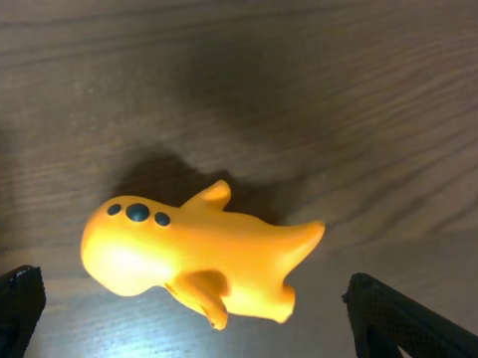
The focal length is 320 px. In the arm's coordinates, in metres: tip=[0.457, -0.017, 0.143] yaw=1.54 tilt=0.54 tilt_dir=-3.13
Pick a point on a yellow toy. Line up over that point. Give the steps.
Yellow toy: at (195, 253)
Spot straight below the gripper: (196, 255)
Gap right in the picture ≈ 0.000 m
Gap up in the picture ≈ 0.001 m
Picture right, in the arm's axes = (cos(yaw), sin(yaw)) = (cos(1.54), sin(1.54)) = (0.031, 1.000)
Picture up, in the arm's axes = (-sin(yaw), cos(yaw)) = (-1.000, 0.031)
Move = gap right × picture right + gap up × picture up = 0.000 × (0.031, 1.000) + 0.001 × (-1.000, 0.031) = (-0.001, 0.000) m
New position = tip + move = (0.457, -0.017) + (-0.001, 0.000) = (0.456, -0.017) m
Length of the move = √((-0.001)² + 0.000²) = 0.001 m
Lined up before moving (within 0.02 m)? 0.001 < 0.02, so yes
